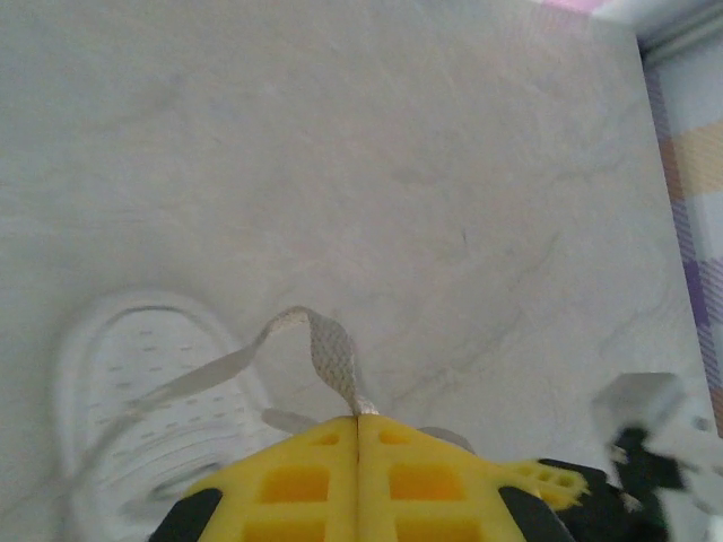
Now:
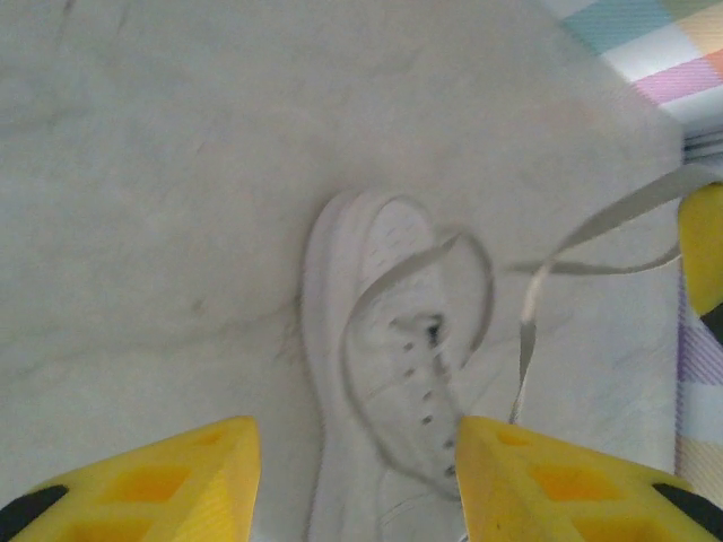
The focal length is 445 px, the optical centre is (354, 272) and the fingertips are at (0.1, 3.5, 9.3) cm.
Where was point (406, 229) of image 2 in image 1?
[147, 353]
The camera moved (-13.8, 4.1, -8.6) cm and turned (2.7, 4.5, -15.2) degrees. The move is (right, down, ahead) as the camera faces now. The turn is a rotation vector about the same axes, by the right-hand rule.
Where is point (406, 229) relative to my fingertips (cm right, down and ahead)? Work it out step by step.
Match in image 1: (147, 353)
Lens distortion: small
Corrected for the turn = (147, 353) rotated by (-2.7, -4.5, 15.2) degrees = (84, 314)
Shift in x = 84 − 406 = -322 px
Pixels from centre = 84 − 354 = -270 px
Depth = (focal length × move right − pixels from centre × move ahead) / shift = (445 × (-13.8) − (-270) × (-8.6)) / (-322) = (-6141 − 2322) / (-322) = -8463 / (-322) = 26.3 cm
Right of the camera = (x − centre x) × depth / focal length = (406 − 354) × 26.3 / 445 = 3.1 cm
Down from the camera = (y − centre y) × depth / focal length = (229 − 272) × 26.3 / 445 = -2.5 cm
From the fingertips = (right, down, depth) − fingertips = (3.1, -2.5, 26.3) − (0.1, 3.5, 9.3) = (3.0, -6.0, 17.0) cm
Between the fingers? no
